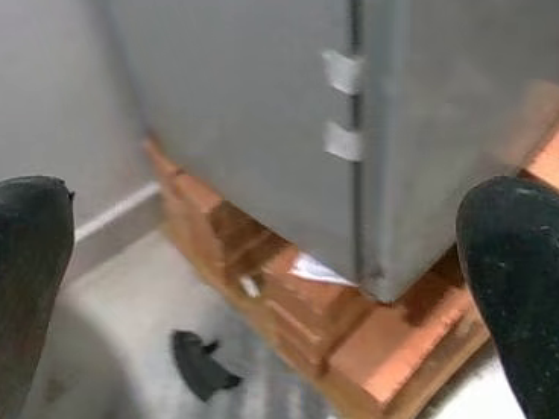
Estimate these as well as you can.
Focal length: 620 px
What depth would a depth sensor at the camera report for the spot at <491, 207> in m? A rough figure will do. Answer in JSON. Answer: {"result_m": 0.10}
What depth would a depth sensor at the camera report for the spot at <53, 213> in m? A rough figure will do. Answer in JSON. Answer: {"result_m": 0.09}
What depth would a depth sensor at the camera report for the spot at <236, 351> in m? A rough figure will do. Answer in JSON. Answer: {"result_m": 0.93}
